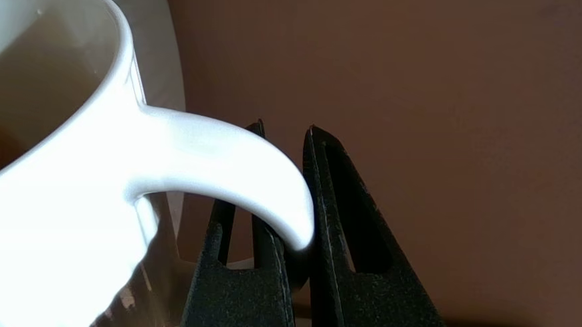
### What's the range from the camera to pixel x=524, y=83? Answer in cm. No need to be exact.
40

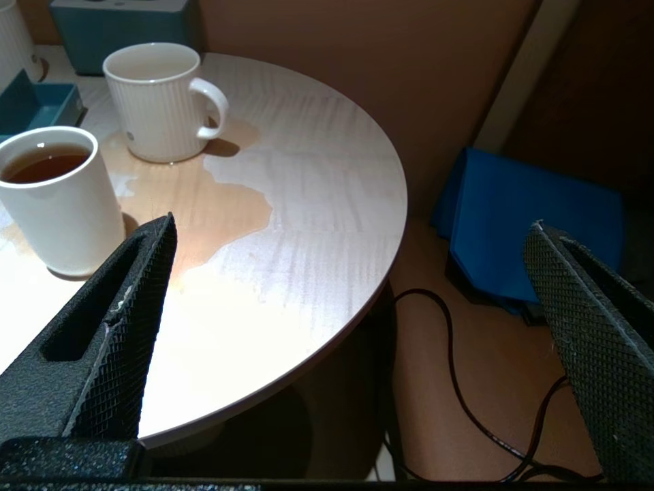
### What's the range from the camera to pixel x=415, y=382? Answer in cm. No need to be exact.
61

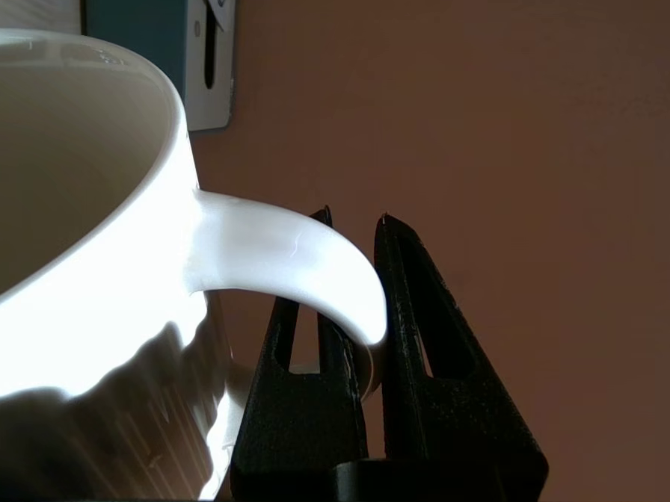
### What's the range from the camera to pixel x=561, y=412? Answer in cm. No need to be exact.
50

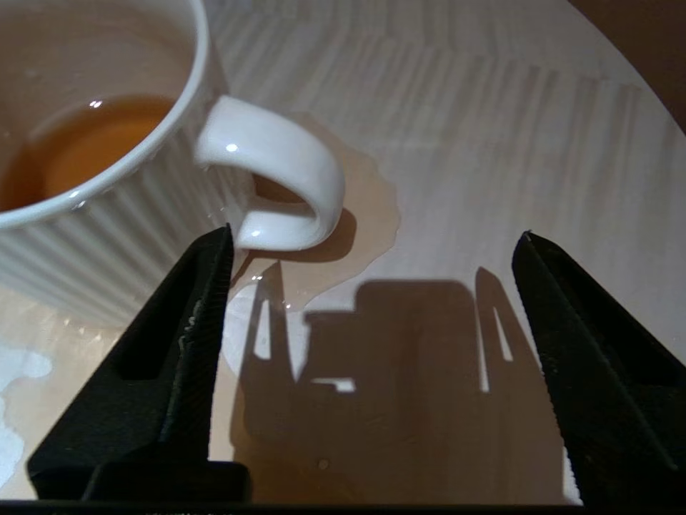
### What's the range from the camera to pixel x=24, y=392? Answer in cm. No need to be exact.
17

